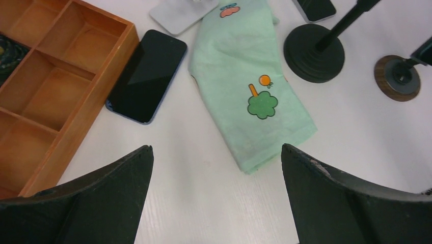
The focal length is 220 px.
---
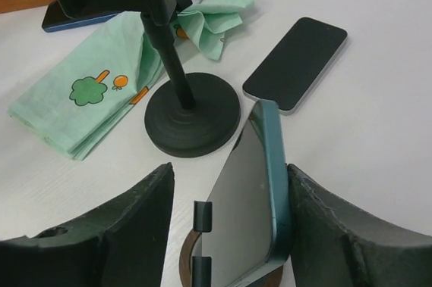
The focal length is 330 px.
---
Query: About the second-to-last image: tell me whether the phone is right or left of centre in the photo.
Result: left
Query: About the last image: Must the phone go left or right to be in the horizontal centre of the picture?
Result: left
